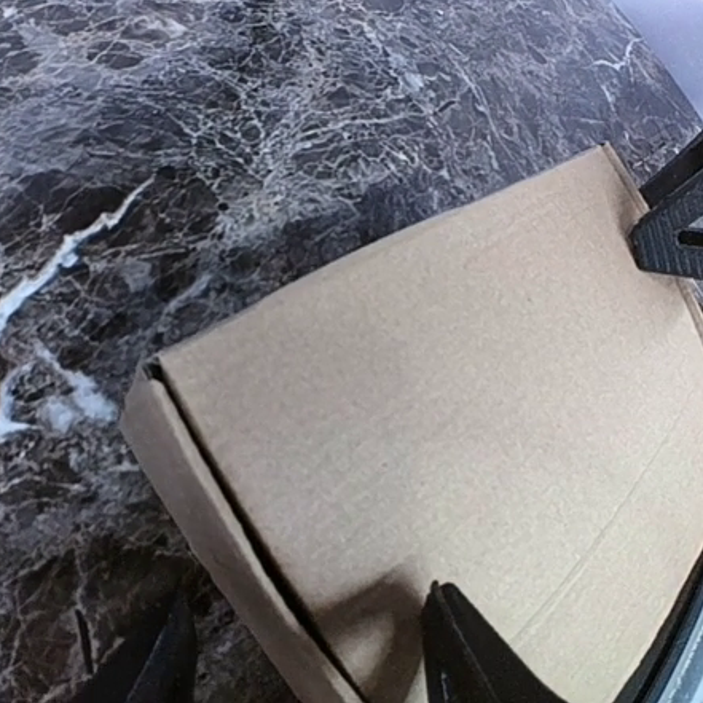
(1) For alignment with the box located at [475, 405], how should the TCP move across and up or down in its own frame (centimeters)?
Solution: It's 3.6 cm right and 2.5 cm up.
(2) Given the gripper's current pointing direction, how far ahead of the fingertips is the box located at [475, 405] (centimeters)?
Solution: It's 3.3 cm.
